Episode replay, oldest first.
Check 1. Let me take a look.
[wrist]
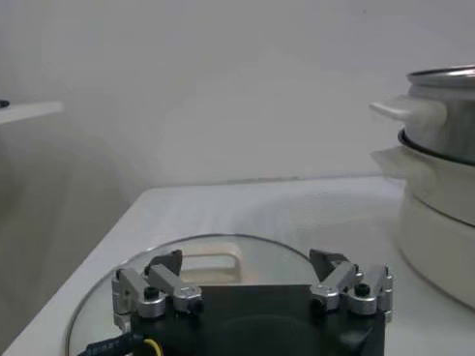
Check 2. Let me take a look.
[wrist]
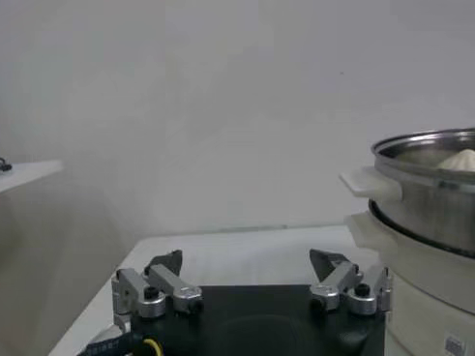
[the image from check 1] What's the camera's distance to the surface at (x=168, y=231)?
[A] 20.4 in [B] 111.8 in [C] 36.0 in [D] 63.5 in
A
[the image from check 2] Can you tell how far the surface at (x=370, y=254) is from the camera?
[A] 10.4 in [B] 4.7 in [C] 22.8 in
C
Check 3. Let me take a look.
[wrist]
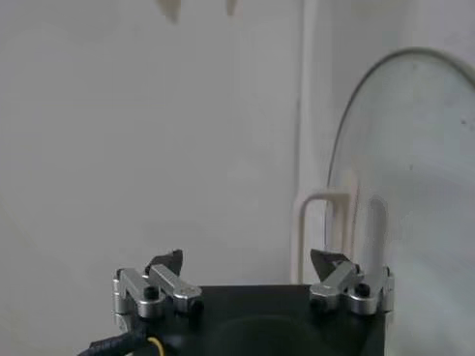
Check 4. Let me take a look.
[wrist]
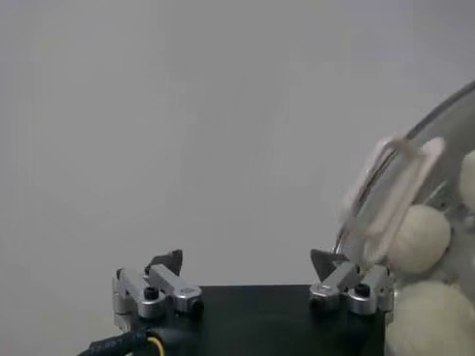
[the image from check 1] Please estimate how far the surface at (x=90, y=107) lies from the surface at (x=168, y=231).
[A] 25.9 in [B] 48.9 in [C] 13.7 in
C
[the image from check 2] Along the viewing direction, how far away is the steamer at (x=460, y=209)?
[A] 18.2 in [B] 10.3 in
B
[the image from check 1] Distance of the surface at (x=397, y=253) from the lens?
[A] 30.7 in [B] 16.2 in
B
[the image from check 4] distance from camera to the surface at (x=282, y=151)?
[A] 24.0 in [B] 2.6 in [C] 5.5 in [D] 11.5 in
A
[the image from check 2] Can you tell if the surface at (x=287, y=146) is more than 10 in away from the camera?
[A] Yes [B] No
A
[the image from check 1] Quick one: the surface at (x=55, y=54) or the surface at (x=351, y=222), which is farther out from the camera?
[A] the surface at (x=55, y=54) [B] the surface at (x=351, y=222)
A
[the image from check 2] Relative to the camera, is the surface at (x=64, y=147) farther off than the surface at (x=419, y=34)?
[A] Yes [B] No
A
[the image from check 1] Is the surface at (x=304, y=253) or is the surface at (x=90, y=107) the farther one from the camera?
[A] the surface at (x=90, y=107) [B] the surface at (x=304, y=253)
A
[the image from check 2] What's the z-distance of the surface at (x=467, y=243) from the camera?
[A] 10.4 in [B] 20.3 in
A
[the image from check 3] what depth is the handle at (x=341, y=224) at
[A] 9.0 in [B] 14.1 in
B
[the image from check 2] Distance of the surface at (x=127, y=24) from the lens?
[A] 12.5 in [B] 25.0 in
B
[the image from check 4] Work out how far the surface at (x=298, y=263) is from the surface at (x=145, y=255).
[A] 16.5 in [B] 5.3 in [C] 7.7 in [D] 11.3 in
D
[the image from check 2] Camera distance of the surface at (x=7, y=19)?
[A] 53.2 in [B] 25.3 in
B
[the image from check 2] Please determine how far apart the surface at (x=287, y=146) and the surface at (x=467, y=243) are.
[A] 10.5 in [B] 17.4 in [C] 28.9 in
B
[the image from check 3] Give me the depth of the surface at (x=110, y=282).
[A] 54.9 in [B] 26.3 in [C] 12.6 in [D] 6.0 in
B
